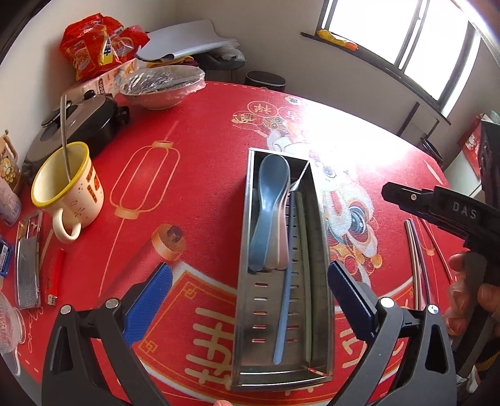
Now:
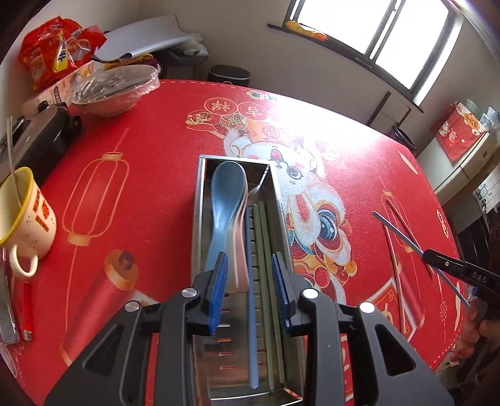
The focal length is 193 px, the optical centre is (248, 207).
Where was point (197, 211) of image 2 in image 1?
[248, 194]
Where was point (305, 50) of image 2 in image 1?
[338, 59]
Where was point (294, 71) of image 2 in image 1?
[327, 80]
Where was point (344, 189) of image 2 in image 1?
[373, 190]
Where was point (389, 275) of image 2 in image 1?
[411, 273]
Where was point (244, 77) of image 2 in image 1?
[279, 84]
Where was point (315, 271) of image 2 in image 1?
[345, 259]
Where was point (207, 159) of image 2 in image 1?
[255, 152]
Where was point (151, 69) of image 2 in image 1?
[197, 70]
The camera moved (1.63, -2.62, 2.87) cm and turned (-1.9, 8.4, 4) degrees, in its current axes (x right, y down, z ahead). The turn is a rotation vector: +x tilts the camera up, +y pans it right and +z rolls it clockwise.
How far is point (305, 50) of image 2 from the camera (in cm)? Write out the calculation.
Match in image 1: (338, 59)
Lens distortion: too large to triangulate
Estimated depth ≈ 84.2 cm
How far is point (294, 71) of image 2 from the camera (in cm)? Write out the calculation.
Match in image 1: (327, 80)
Lens distortion: too large to triangulate
Estimated depth ≈ 97.5 cm
